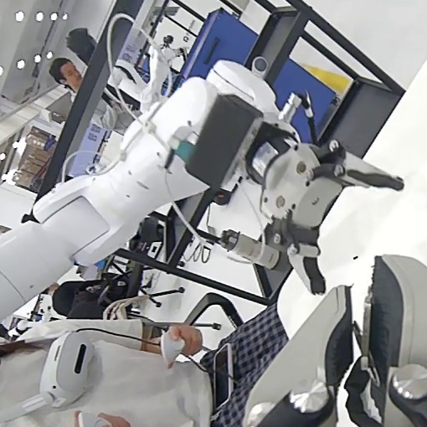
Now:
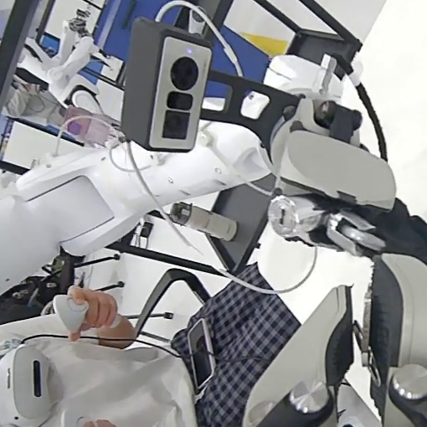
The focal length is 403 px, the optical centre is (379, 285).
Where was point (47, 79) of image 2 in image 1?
[139, 98]
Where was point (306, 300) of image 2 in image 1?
hidden
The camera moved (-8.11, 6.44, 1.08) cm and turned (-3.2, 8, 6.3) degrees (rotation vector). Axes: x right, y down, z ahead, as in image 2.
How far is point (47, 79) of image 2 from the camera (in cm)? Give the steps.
In image 1: (139, 98)
Lens distortion: too large to triangulate
Estimated depth ~ 211.4 cm
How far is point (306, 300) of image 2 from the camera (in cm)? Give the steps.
In image 1: hidden, so can't triangulate
Estimated depth ~ 66.4 cm
